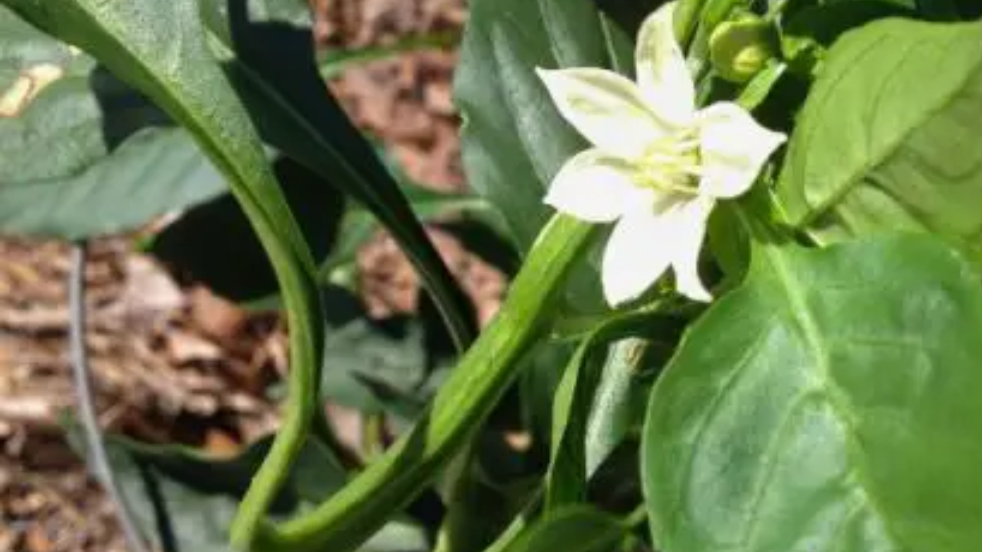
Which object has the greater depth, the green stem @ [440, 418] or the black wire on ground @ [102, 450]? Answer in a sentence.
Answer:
In this photo, of the green stem @ [440, 418] and the black wire on ground @ [102, 450], the more distant one is the black wire on ground.
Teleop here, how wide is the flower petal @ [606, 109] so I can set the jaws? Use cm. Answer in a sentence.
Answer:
The span of the flower petal @ [606, 109] from edge to edge is 0.8 cm.
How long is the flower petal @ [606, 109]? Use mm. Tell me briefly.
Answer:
At its longest, the flower petal @ [606, 109] measures roughly 14 mm.
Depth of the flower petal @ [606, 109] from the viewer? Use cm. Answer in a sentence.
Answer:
Relative to the camera, the flower petal @ [606, 109] sits at a depth of 29.9 cm.
